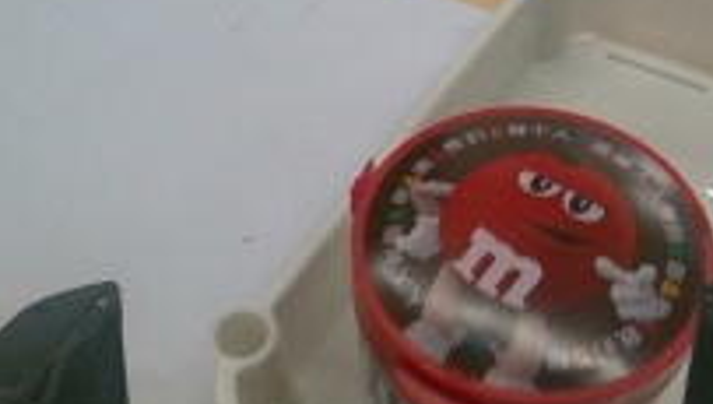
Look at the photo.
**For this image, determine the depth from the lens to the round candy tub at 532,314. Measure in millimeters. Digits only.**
129

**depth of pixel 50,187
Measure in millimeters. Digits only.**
257

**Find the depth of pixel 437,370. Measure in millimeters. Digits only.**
124

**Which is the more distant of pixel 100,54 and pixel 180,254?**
pixel 100,54

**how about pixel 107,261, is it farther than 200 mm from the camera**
yep

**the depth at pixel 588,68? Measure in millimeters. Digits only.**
270

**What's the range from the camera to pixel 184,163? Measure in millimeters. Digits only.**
260

